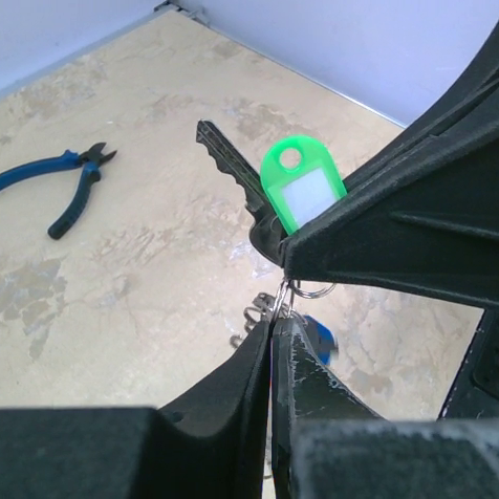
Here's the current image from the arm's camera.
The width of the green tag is 2.2 centimetres.
